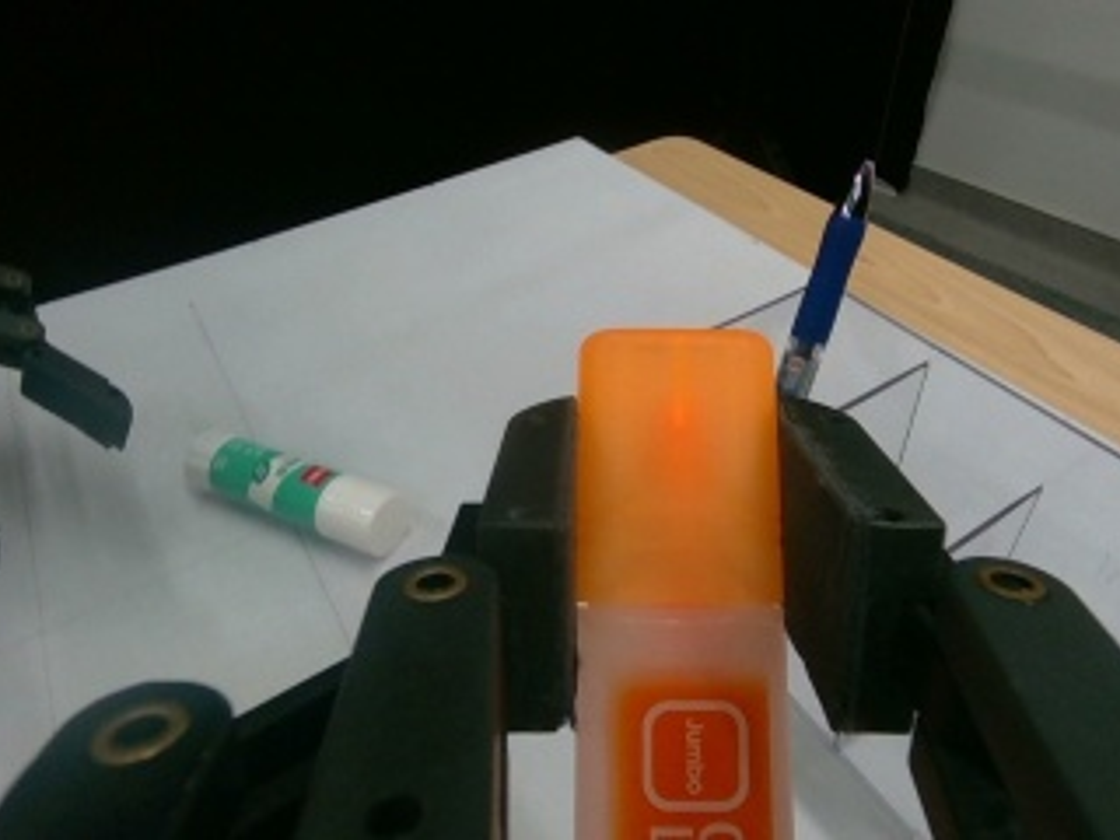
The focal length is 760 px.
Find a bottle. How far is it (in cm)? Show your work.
Pixel: (337, 505)
Edges: (287, 519), (308, 463)
Apparent size = √((308 − 287)² + (519 − 463)²) = 60 px
True size ≈ 2.2 cm
Depth = focal length × true size ÷ apparent size = 760 × 2.2 ÷ 60 = 27.9 cm
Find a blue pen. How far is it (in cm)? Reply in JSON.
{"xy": [841, 236], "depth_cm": 22.0}
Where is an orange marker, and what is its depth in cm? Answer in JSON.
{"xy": [684, 743], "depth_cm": 7.3}
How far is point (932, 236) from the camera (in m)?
1.701
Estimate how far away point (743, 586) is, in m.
0.077
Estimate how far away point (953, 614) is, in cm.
6.4
